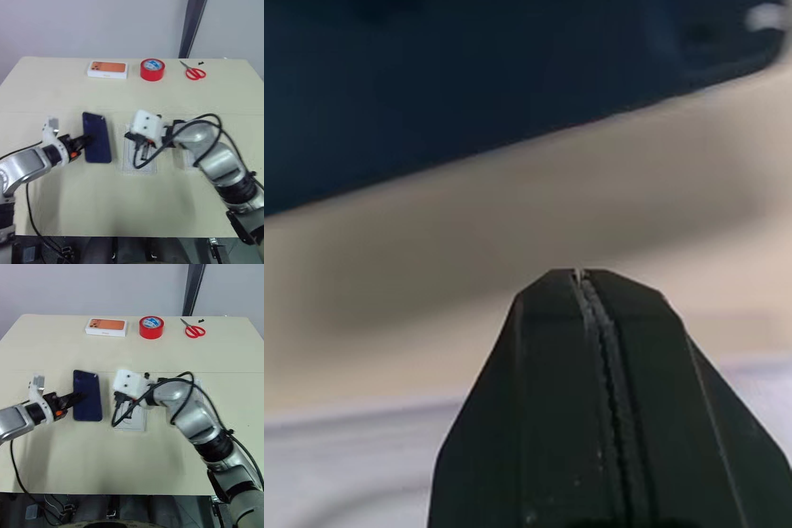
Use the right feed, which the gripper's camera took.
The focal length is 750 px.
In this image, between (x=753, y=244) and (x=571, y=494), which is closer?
(x=571, y=494)

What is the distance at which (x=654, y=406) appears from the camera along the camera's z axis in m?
0.067

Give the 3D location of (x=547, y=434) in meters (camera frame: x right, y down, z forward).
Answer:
(0.002, 0.015, 0.064)

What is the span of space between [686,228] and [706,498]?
0.184 m

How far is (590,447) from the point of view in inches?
2.50

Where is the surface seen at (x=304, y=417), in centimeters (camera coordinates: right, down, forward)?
(-5.2, 3.6, 17.4)

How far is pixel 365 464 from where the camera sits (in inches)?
6.87

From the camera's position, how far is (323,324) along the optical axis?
0.185 meters

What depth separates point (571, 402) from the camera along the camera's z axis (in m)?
0.067

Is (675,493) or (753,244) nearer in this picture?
(675,493)

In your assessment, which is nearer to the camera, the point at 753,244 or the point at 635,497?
the point at 635,497

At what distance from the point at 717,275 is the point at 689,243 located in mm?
13

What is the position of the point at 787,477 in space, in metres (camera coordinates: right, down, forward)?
(0.023, 0.019, 0.066)

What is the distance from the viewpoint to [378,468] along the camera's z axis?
17.5 centimetres

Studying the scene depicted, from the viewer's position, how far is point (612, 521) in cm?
5.8

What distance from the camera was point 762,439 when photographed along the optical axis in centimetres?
6.8

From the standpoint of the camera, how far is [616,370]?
71mm

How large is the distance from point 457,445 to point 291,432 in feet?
0.377
